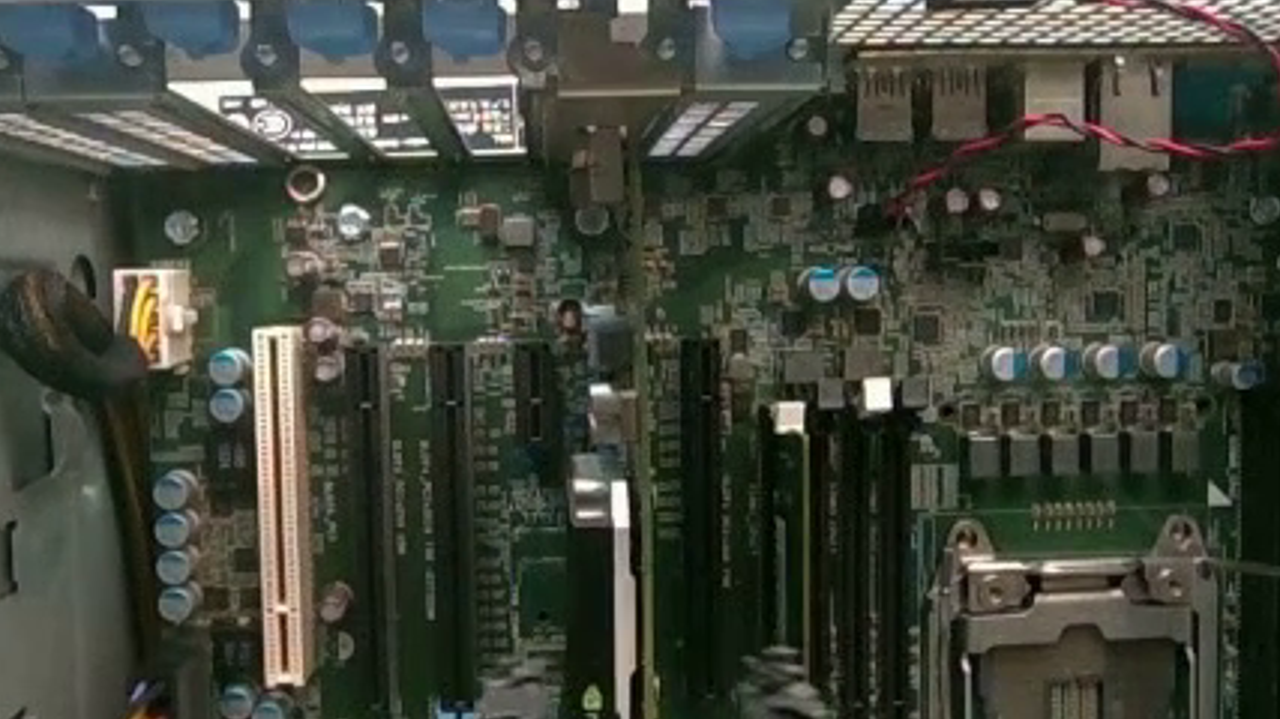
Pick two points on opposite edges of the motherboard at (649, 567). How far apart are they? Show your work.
Physical size: about 27.4 cm
Opposite edges: (164, 622), (1249, 501)
Size in the image = sqrt((1249 - 164)^2 + (622 - 501)^2) = 1092 px
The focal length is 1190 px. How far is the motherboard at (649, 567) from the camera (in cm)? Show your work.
Distance = focal length * physical size / size in the image = 1190 * 27.4 / 1092 = 29.9 cm
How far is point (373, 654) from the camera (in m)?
0.292
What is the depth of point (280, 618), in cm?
28.1
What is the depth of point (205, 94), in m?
0.191
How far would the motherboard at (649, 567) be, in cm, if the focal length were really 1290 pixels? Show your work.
Distance = focal length * physical size / size in the image = 1290 * 27.4 / 1092 = 32.4 cm
